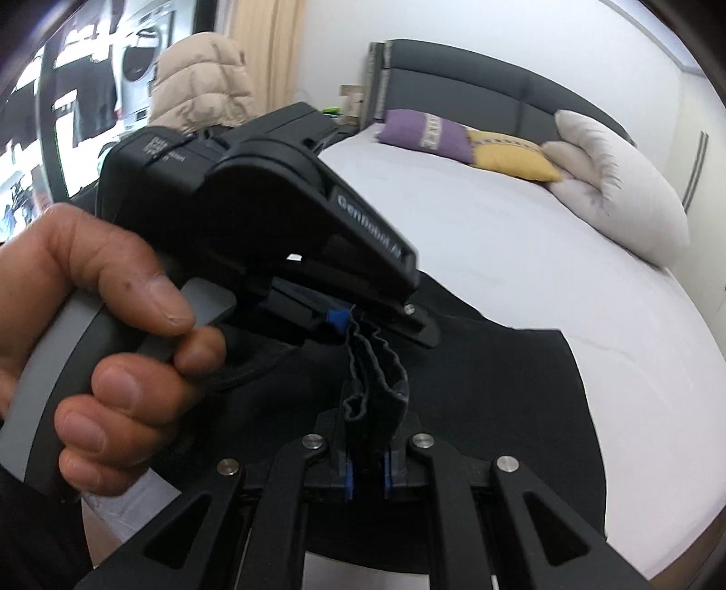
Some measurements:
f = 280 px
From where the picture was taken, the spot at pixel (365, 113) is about 156.8 cm away.
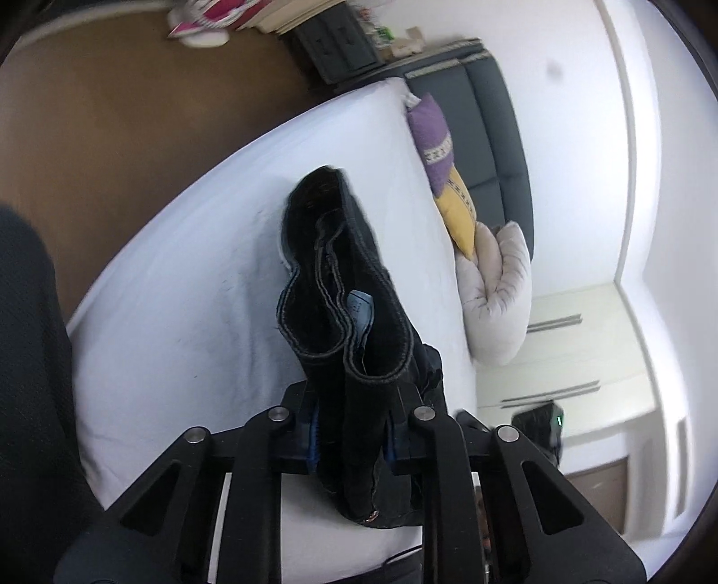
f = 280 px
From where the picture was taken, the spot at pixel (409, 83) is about 149.2 cm away.
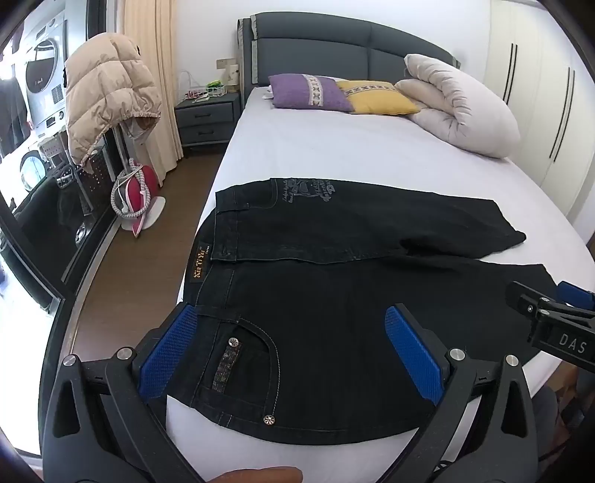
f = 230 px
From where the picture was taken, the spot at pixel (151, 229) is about 117.3 cm away.
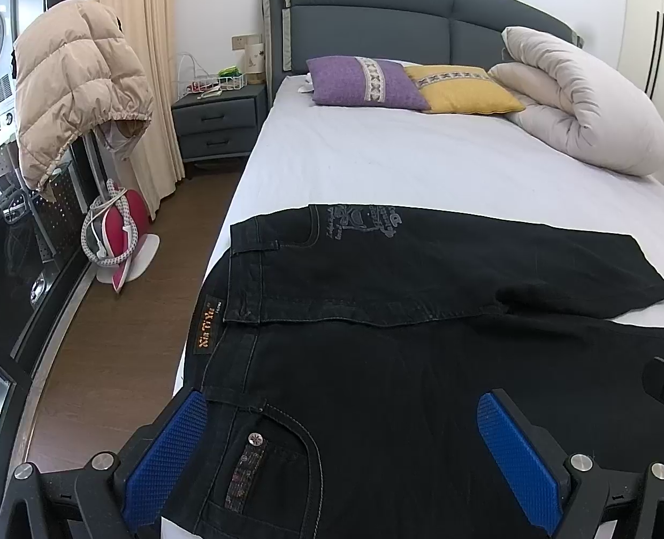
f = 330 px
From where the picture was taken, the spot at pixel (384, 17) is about 155.3 cm away.
